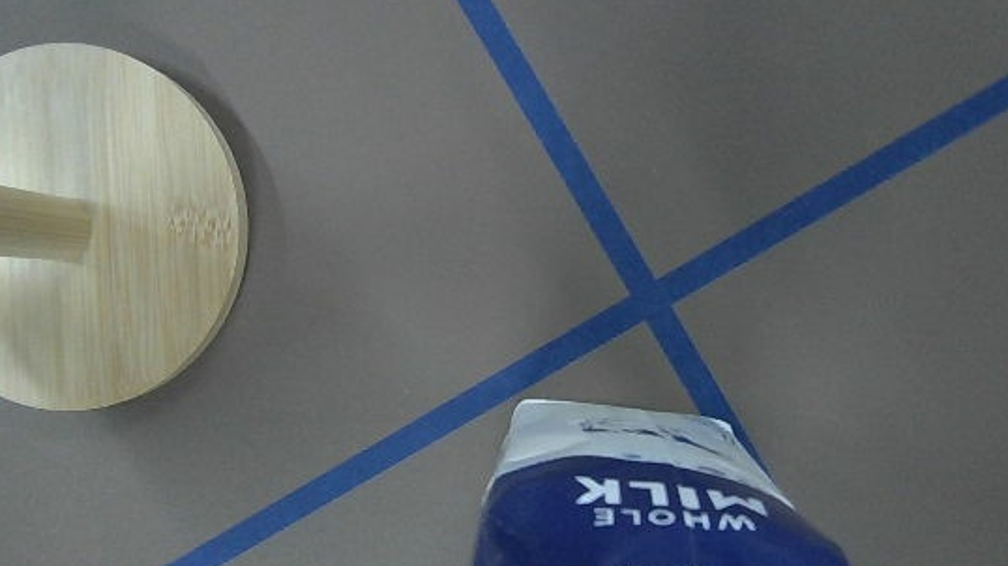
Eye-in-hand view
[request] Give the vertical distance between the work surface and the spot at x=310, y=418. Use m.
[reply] It's 0.000m up.
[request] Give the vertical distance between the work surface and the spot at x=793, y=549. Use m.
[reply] It's 0.144m up.
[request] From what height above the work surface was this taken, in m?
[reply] The camera is at 0.300m.
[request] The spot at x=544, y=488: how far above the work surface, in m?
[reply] Its height is 0.128m.
